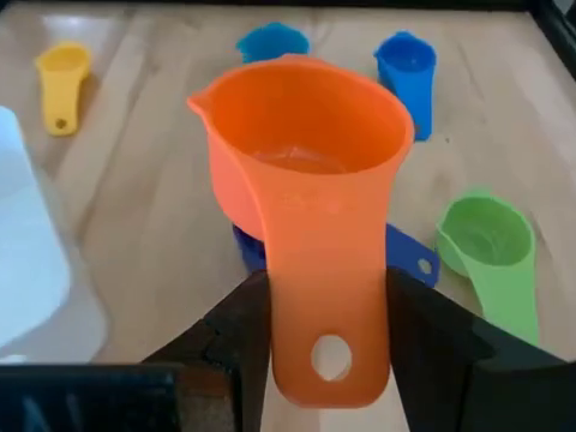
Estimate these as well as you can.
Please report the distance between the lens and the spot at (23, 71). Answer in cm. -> roughly 44.4 cm
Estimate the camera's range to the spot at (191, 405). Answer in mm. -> roughly 42 mm
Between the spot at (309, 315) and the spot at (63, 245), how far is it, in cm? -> roughly 18.2 cm
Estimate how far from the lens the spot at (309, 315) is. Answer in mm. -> roughly 96 mm
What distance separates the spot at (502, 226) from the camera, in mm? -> roughly 299 mm
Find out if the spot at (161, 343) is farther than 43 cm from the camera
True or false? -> false
